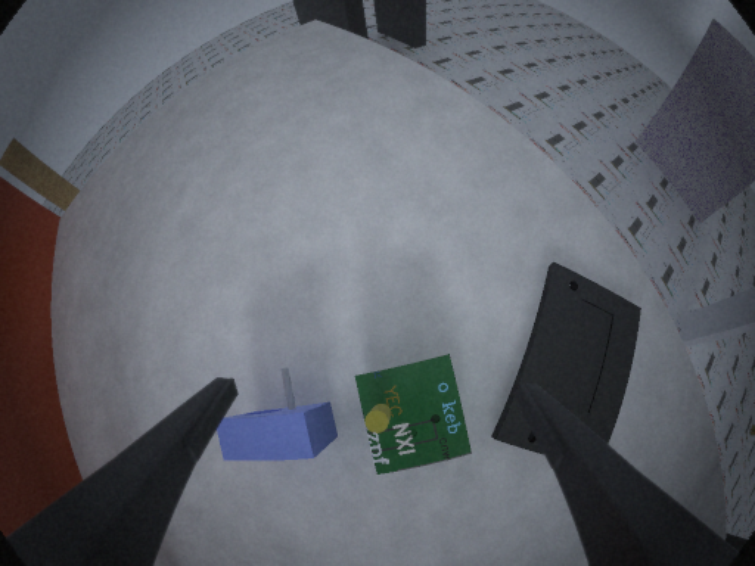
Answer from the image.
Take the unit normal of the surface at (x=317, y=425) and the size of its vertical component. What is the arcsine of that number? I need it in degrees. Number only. 0
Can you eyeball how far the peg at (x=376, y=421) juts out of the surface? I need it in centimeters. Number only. 3.9
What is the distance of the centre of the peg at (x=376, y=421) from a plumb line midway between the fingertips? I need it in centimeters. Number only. 2.9
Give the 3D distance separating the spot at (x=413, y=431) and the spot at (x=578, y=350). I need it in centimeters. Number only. 21.0
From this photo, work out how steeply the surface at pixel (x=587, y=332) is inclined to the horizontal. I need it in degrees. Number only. 0
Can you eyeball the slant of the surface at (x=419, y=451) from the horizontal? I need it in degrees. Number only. 0
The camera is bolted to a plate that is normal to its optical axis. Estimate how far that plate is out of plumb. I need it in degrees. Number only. 72
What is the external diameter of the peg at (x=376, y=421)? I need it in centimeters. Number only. 1.7
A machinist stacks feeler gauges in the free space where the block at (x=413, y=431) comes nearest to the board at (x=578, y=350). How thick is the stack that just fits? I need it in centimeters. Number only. 3.6
